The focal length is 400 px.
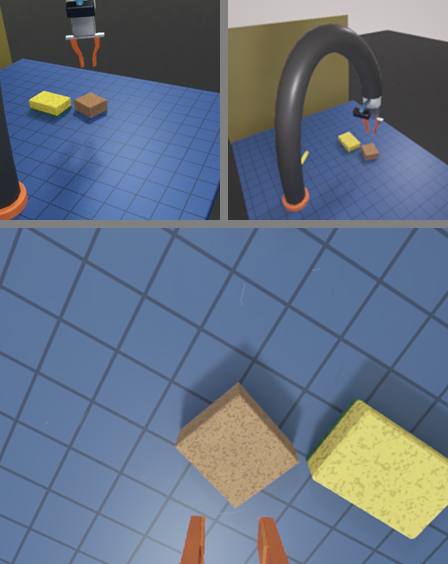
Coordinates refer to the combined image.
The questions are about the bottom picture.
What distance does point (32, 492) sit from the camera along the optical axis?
0.319 meters

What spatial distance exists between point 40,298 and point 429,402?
0.285m

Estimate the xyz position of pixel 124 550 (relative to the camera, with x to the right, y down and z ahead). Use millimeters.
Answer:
(-86, 132, 335)

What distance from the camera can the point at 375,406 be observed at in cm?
29.3

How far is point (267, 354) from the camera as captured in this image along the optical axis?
11.13 inches

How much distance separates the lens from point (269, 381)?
0.946 feet

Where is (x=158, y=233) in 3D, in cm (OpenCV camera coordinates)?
(-4.2, -10.4, 26.0)

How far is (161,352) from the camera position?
0.929 ft

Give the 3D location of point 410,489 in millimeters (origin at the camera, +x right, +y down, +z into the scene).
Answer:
(132, 66, 278)

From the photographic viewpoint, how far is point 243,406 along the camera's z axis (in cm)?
26.2

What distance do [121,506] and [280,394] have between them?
0.521 ft

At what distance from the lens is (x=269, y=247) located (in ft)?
0.858

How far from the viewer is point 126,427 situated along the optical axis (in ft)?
0.987

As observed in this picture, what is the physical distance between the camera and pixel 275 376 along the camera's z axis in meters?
0.287
